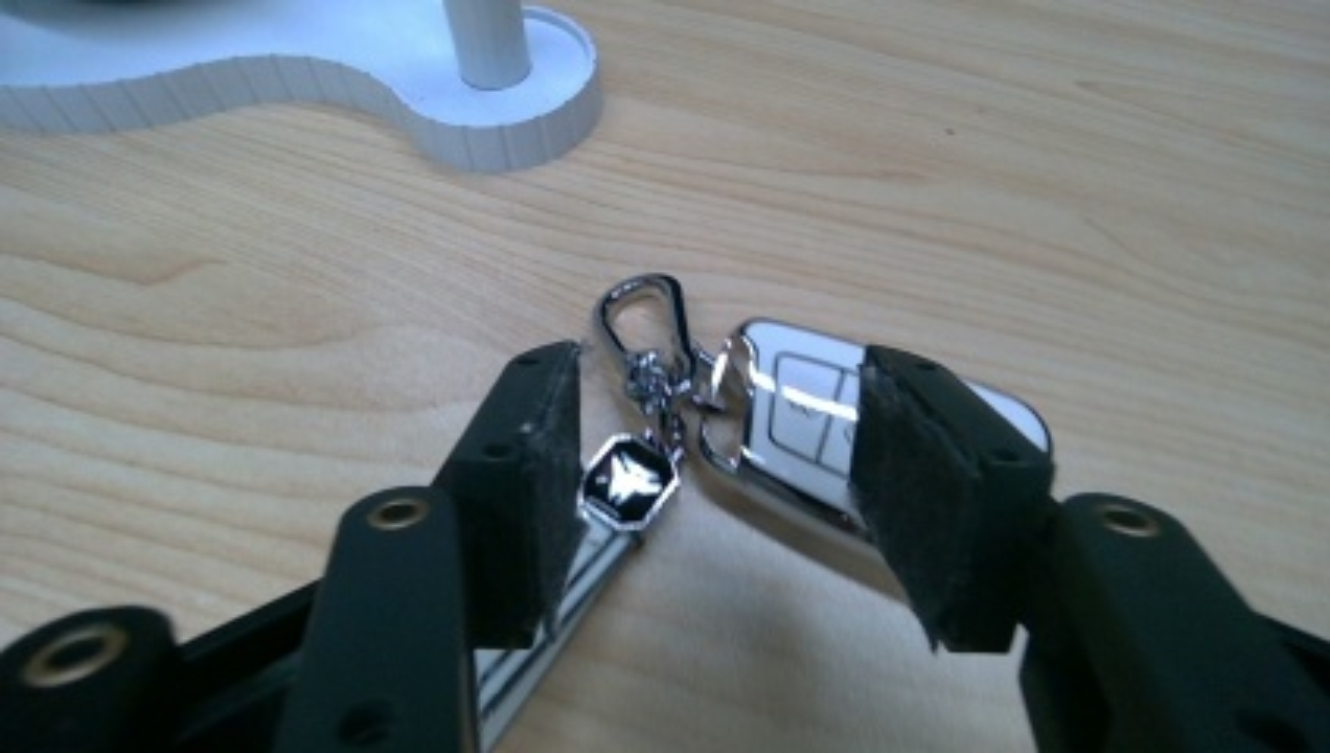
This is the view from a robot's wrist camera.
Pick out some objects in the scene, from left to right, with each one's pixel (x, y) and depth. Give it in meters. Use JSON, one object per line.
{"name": "white plastic stand", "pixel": [490, 86], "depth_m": 0.189}
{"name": "metal keychain", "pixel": [628, 481], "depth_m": 0.132}
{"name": "silver car key fob", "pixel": [779, 396], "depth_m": 0.134}

